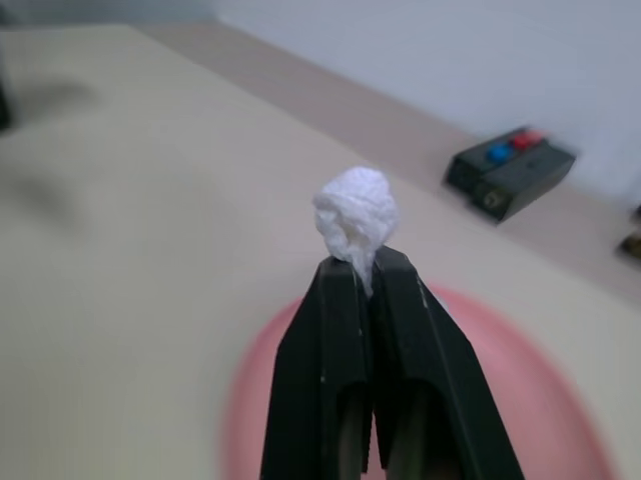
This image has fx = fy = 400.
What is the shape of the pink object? The pink object is round.
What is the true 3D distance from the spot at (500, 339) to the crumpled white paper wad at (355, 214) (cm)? Around 20.2 centimeters.
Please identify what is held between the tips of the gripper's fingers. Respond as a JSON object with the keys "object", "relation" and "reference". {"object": "crumpled white wad", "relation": "between", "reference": "gripper fingertips"}
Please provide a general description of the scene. A black gripper holds a crumpled white wad above a pale surface, with a round pink object visible behind its fingers. A black box with one red and one blue part on top rests near a pale wall in the background. Dark objects are partly visible at the left and right edges, and much of the background is blurred.
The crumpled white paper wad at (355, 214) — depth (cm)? Around 8.6 centimeters.
